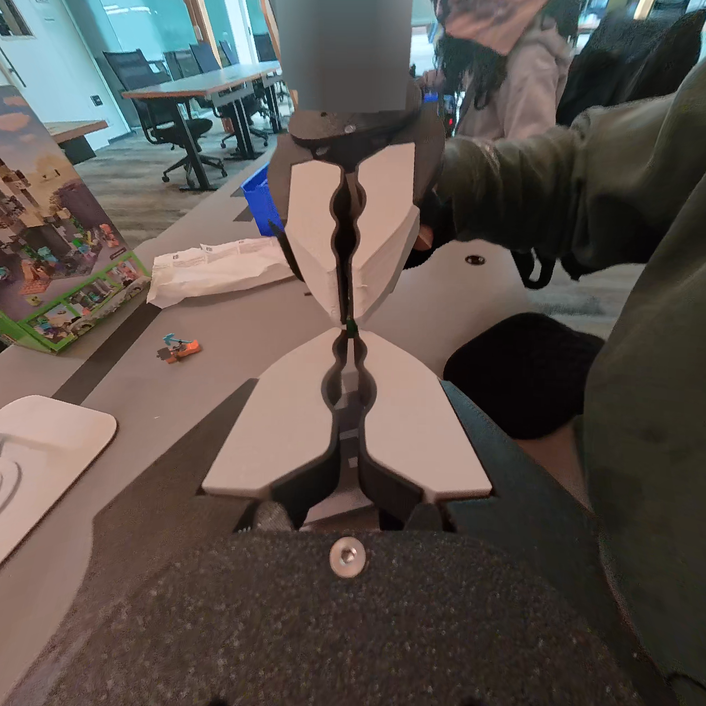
In the real scene, pixel column 271, row 299 and pixel column 130, row 465 are separated by 29 cm, point to point.
The distance between the camera and pixel column 130, row 465 comes out to 30 cm.
Looking at pixel column 377, row 338 and pixel column 628, row 121, what sits nearer the lens is pixel column 377, row 338.
The image puts pixel column 497, row 23 at a depth of 70 cm.
Along the camera's viewing axis, pixel column 161, row 413 is 34 cm out.
The camera sees pixel column 271, row 299 at a depth of 48 cm.
Measured point to point, pixel column 497, row 23 and pixel column 628, row 121 are 75 cm apart.
